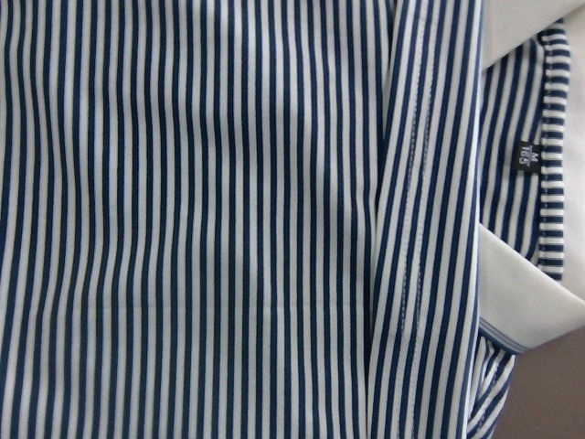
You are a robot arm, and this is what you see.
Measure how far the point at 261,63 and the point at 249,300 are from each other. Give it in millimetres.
about 106 mm
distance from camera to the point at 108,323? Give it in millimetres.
about 181 mm
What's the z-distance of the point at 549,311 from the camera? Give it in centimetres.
about 19.0 cm
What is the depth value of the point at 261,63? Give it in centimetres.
about 19.0 cm
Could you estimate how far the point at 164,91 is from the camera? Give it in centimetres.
about 18.7 cm
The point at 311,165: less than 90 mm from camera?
no
